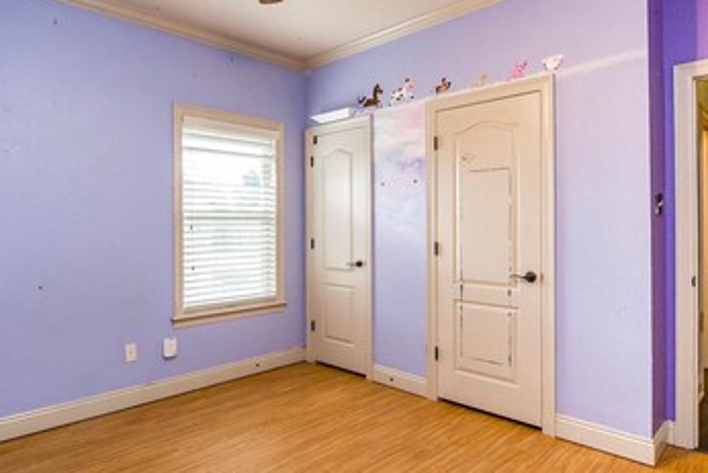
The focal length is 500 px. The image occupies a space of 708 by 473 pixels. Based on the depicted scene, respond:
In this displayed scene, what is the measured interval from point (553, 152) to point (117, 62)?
2991 mm

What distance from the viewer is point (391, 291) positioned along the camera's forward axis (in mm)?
4047

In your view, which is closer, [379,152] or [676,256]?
[676,256]

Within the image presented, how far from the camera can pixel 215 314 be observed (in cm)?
396

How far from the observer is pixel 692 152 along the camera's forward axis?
2983mm

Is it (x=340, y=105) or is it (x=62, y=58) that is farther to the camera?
(x=340, y=105)

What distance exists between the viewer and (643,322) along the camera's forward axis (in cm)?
285

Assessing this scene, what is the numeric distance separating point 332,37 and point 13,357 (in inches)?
130

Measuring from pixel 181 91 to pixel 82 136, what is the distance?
0.85 m

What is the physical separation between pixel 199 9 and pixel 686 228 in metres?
3.42

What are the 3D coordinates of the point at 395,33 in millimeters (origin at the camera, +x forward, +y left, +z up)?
(3972, -309, 1612)

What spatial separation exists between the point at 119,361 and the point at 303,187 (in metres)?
2.20

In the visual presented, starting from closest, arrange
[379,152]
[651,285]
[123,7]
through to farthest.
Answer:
[651,285] → [123,7] → [379,152]

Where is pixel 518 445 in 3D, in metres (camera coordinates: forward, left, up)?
(3.02, -0.95, -1.22)

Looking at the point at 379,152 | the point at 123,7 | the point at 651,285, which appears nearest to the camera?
the point at 651,285

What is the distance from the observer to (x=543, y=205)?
3196 millimetres

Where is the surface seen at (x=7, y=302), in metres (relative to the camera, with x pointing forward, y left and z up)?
(2.89, 2.13, -0.40)

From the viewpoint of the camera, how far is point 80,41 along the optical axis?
3.21 metres

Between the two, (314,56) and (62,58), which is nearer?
(62,58)

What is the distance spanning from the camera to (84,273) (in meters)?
3.24

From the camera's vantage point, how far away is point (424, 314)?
12.6 feet

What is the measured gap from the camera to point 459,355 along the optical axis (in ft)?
11.8

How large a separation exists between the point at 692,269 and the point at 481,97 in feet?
5.30
